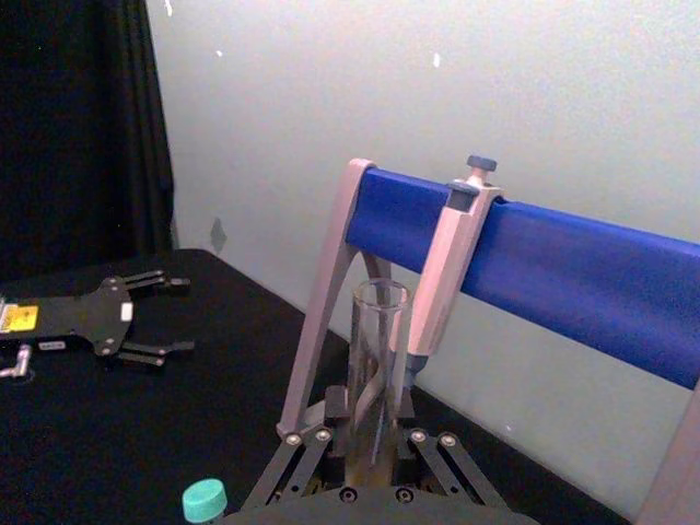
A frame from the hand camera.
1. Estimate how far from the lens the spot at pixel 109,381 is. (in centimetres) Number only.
49.3
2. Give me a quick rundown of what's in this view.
The gripper is holding a clear, open tube upright over a table covered in black. Behind it is a stand with a blue crossbar and a pipette hanging on it, next to a pale wall. A teal cap sits on the table near the gripper, and another black robotic gripper is off to the left by a dark curtain.
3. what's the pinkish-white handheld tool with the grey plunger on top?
a pipette
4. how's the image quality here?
a bit soft and grainy, but usable
